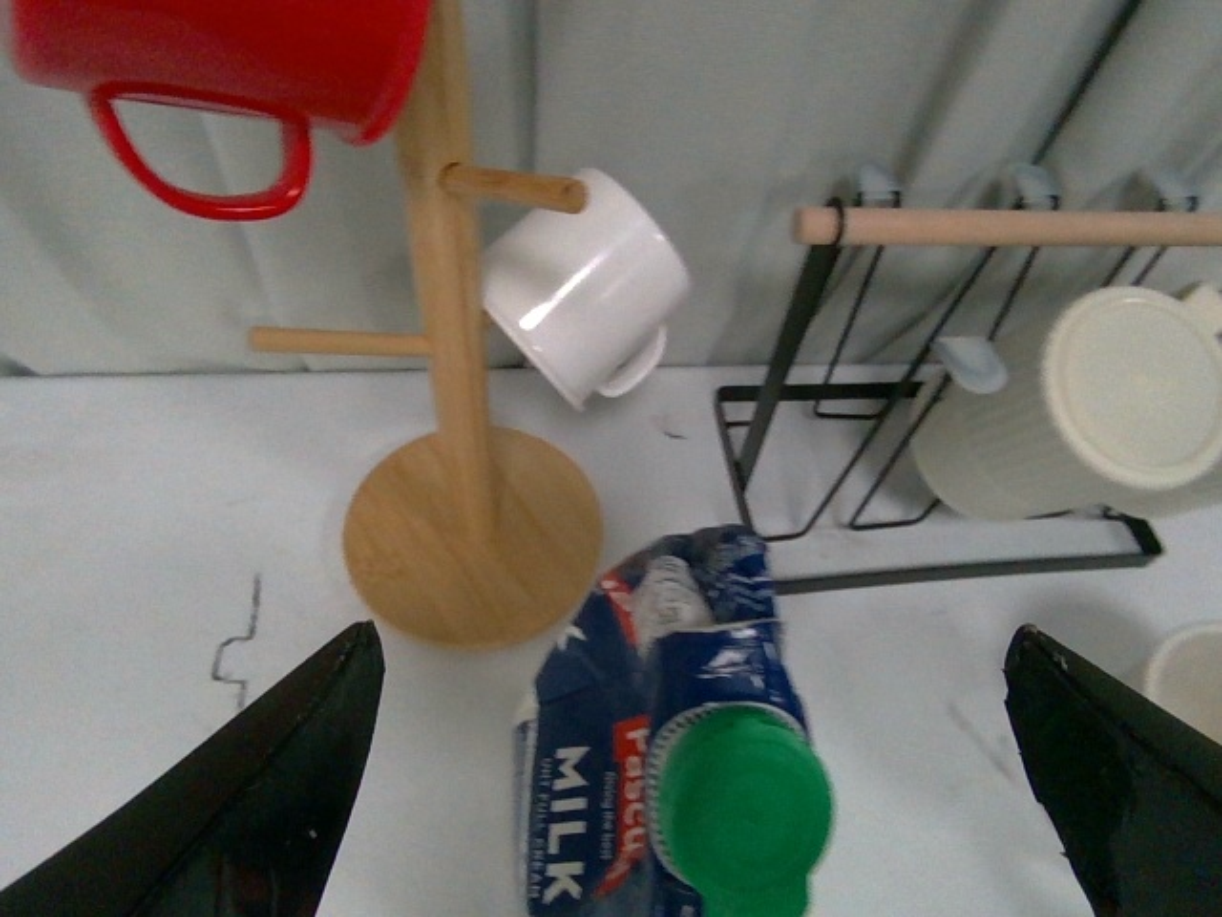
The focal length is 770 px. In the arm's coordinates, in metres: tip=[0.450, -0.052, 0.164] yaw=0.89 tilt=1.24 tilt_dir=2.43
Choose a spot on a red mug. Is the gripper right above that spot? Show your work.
Red mug: at (228, 69)
Going straight down, the gripper lands at: (633, 757)
Error right in the image ≈ -0.087 m
Error up in the image ≈ 0.104 m
Image right, in the arm's axes = (cos(yaw), sin(yaw)) = (cos(0.89), sin(0.89)) = (0.629, 0.777)
Image up, in the arm's axes = (-sin(yaw), cos(yaw)) = (-0.777, 0.629)
Move = error right * image right + error up * image up = -0.087 * (0.629, 0.777) + 0.104 * (-0.777, 0.629) = (-0.136, -0.002) m
Target = tip + move = (0.450, -0.052) + (-0.136, -0.002) = (0.314, -0.054) m
Length of the move = sqrt((-0.136)^2 + (-0.002)^2) = 0.136 m
Lined up (within 0.02 m)? 0.136 >= 0.02, so no
